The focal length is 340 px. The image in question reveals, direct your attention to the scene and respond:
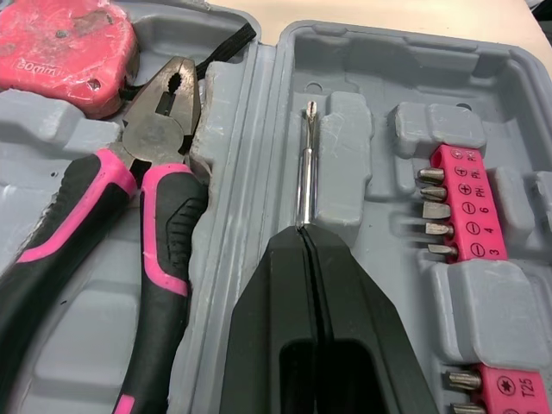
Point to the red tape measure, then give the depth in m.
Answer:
(60, 48), 0.134 m

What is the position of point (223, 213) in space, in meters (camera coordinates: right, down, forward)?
(-0.017, 0.002, 0.108)

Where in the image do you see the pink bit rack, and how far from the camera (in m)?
(461, 197), 0.117 m

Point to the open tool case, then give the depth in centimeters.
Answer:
(362, 52), 15.4 centimeters

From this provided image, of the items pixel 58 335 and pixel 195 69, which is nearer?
pixel 58 335

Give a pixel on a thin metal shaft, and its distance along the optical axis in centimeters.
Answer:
(304,164), 12.2 centimeters

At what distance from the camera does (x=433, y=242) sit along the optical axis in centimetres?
12.0

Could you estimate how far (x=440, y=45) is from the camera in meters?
0.15

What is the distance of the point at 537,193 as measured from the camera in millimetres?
123

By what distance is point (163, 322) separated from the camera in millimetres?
92

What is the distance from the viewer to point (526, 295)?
10.0 centimetres

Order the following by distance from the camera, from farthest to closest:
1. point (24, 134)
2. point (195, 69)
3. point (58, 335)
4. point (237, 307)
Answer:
1. point (195, 69)
2. point (24, 134)
3. point (58, 335)
4. point (237, 307)

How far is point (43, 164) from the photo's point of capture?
0.12 m

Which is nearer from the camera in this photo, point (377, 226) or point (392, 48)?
point (377, 226)

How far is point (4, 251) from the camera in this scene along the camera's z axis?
0.332ft

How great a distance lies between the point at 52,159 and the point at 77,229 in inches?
1.46

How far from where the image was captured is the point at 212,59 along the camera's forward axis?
0.482ft

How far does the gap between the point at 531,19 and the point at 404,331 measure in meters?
0.23

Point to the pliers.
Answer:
[147,173]

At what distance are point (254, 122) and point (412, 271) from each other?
0.08m

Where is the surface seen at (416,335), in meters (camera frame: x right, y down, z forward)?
(0.043, 0.040, 0.105)
